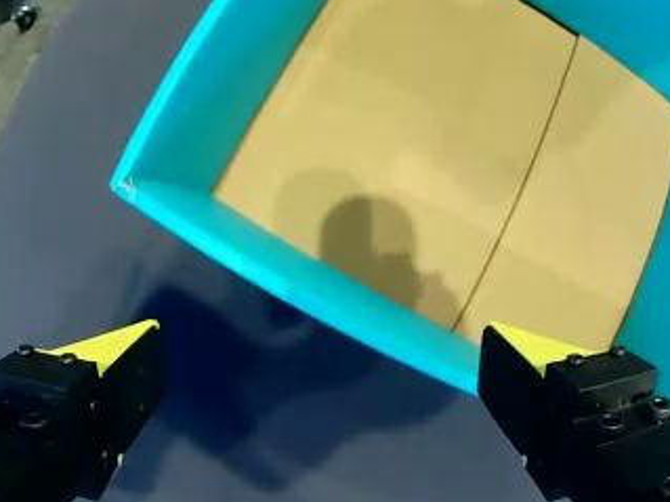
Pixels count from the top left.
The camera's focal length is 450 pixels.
1. What's the distance from my viewpoint to the empty box near (267, 26)?
25.3 centimetres
2. What's the camera's distance to the surface at (335, 143)?
32.8 centimetres
3. Where along the depth axis is the surface at (198, 366), counting from the camera?
34.0 centimetres
4. From where this photo was taken, how far away is the surface at (55, 295)?
34.1 centimetres
5. How long would a straight line from the surface at (335, 143) to the empty box near (267, 26) be?
10.6 centimetres
